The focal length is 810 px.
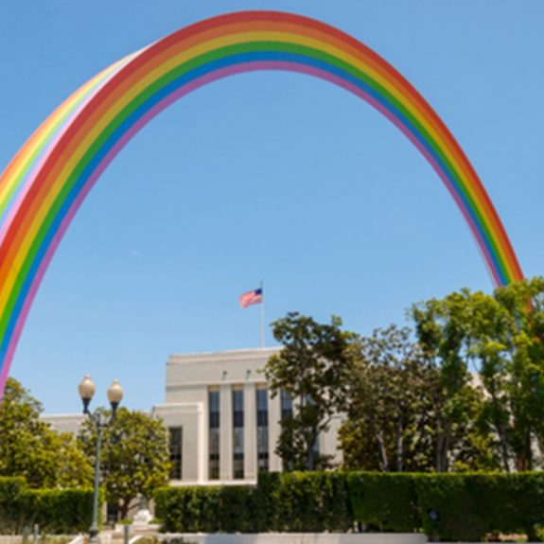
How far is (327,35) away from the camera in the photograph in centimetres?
3070

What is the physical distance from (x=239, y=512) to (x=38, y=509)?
385 inches

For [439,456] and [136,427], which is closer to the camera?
[439,456]

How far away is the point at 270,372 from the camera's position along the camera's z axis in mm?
41127

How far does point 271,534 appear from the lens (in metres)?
35.4

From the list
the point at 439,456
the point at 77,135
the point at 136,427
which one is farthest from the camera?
the point at 136,427

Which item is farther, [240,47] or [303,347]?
[303,347]

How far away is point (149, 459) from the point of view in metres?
53.3

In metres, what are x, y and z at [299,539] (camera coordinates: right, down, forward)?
(1.17, 11.46, 34.74)

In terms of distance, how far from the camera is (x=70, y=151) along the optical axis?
2037cm

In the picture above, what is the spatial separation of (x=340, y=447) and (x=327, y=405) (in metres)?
6.88

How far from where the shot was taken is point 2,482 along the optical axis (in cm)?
3767

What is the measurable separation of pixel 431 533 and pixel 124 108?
21937 mm

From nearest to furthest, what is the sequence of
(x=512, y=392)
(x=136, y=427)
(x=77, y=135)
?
(x=77, y=135) → (x=512, y=392) → (x=136, y=427)

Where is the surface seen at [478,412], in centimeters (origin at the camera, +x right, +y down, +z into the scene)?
(879, 602, 3499)

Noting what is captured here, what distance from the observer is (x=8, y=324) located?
18629 millimetres

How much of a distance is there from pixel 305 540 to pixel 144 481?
19.6 m

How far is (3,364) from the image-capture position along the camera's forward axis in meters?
18.6

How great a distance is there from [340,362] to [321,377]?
1159 millimetres

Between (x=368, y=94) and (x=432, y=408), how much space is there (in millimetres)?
15984

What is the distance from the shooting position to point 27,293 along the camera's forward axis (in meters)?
19.2

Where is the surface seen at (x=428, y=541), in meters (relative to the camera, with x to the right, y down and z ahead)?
(6.46, 11.16, 33.78)
